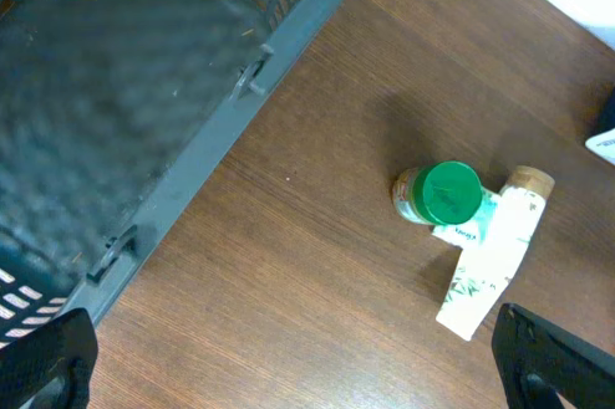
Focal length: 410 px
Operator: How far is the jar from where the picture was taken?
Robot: 40.6 cm
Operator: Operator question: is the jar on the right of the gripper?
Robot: yes
